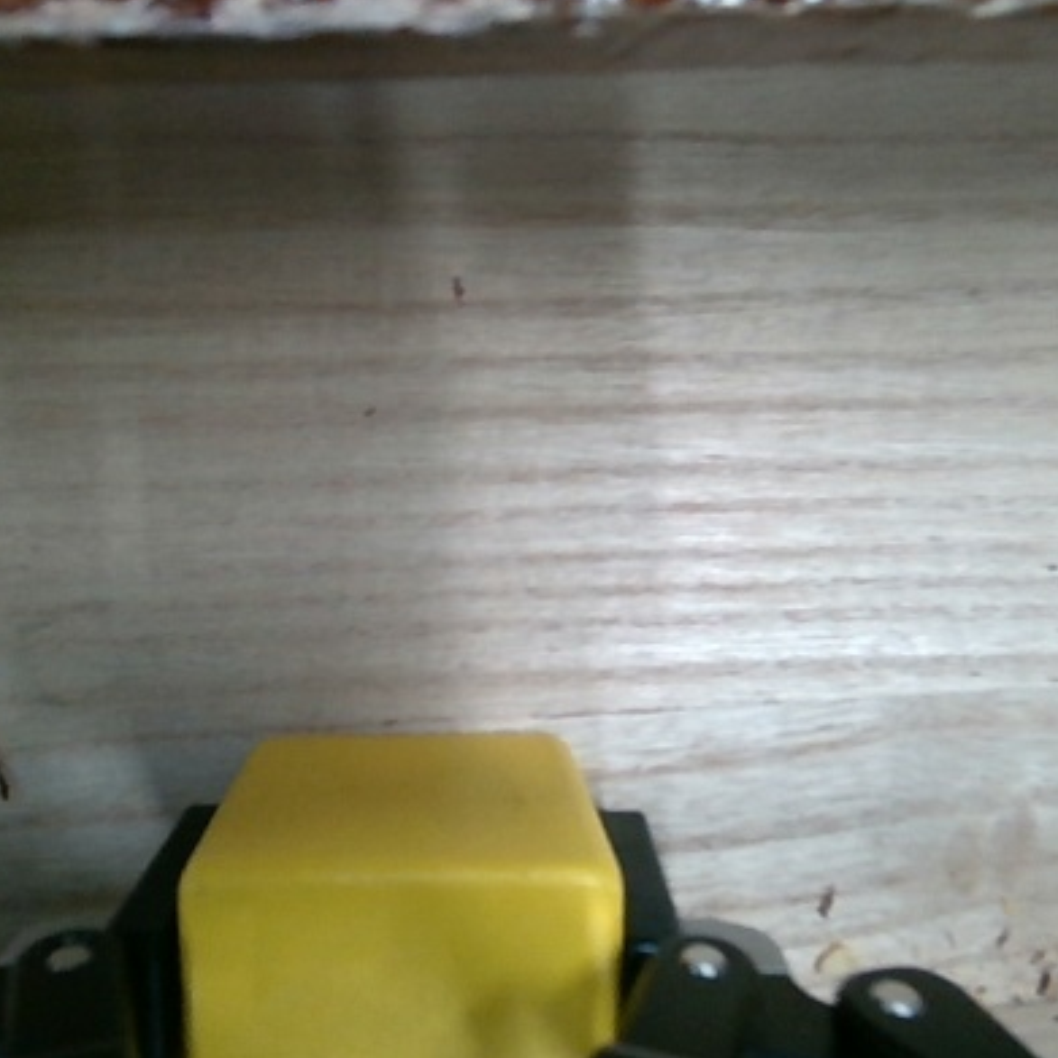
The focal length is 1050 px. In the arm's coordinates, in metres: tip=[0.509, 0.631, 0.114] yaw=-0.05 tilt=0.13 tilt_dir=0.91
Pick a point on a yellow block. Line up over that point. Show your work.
Yellow block: at (391, 918)
Spot straight below the gripper: (422, 867)
Gap right in the picture ≈ -0.004 m
Gap up in the picture ≈ 0.013 m (measured in the arm's xy plane; from this camera angle, the point appears below the landing spot)
Picture right, in the arm's axes = (cos(yaw), sin(yaw)) = (cos(-0.05), sin(-0.05)) = (0.999, -0.050)
Picture up, in the arm's axes = (-sin(yaw), cos(yaw)) = (0.050, 0.999)
Move = gap right × picture right + gap up × picture up = -0.004 × (0.999, -0.050) + 0.013 × (0.050, 0.999) = (-0.003, 0.013) m
New position = tip + move = (0.509, 0.631) + (-0.003, 0.013) = (0.506, 0.644) m
Length of the move = √((-0.003)² + 0.013²) = 0.013 m
Already lined up (within 0.02 m)? 0.013 < 0.02, so yes
